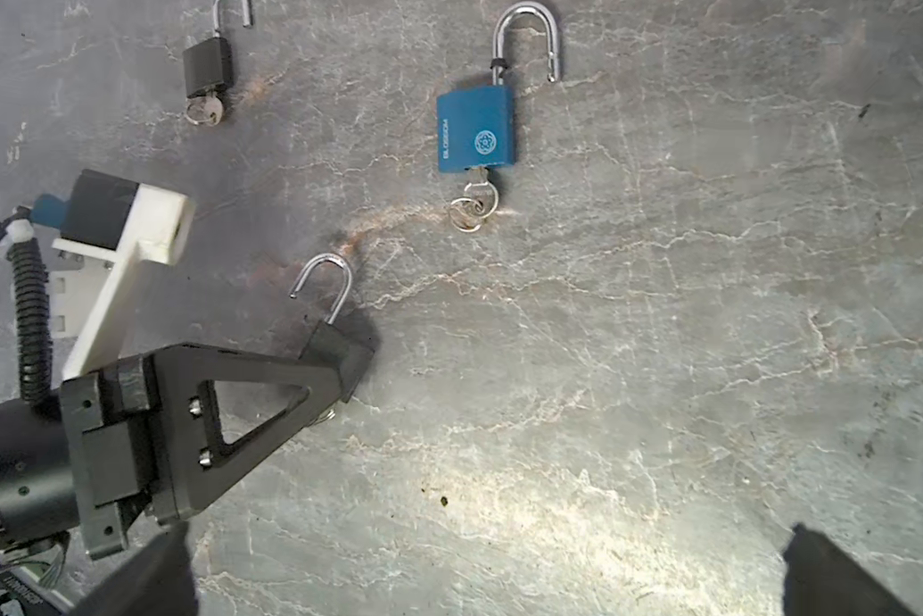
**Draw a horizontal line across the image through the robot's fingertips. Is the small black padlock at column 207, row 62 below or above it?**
Above

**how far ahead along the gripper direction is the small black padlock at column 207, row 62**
31.1 cm

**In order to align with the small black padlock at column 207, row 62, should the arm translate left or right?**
Left

